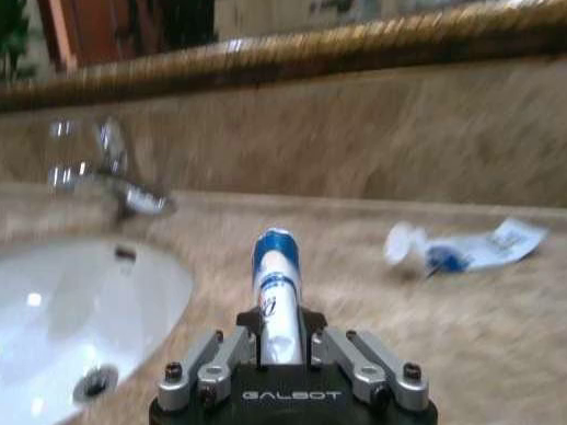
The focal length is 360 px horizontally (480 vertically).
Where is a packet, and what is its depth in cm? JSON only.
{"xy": [466, 244], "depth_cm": 36.5}
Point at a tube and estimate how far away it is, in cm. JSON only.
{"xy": [276, 289], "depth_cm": 21.7}
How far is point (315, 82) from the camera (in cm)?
48.1
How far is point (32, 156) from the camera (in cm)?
78.4
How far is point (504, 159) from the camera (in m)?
0.409
